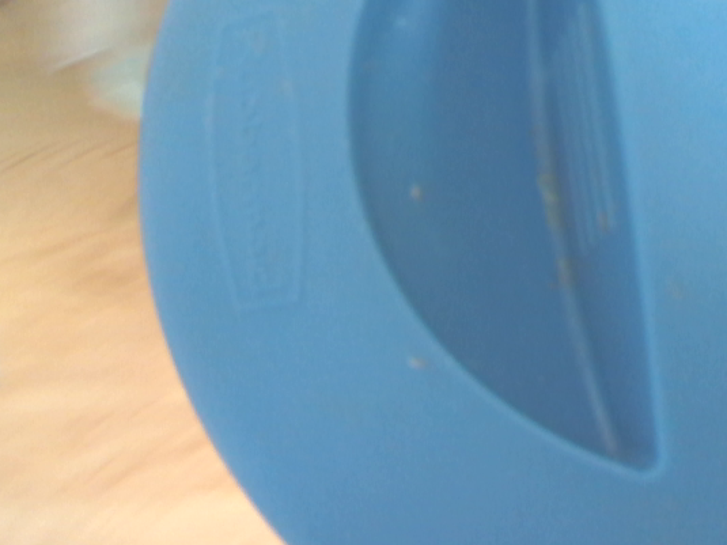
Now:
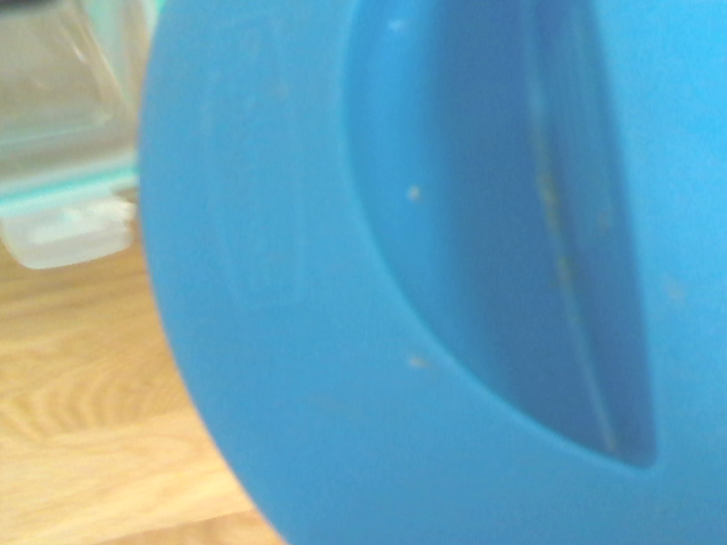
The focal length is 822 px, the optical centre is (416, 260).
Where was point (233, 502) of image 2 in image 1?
hidden
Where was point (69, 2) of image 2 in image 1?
out of view
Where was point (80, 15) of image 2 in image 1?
out of view
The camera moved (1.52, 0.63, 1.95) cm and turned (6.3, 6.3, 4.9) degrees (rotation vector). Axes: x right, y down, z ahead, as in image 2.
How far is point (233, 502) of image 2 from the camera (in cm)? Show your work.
Match in image 1: hidden, so can't triangulate
Depth ≈ 37.6 cm
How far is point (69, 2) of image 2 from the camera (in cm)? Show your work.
Match in image 1: out of view, so can't triangulate
Depth ≈ 40.5 cm
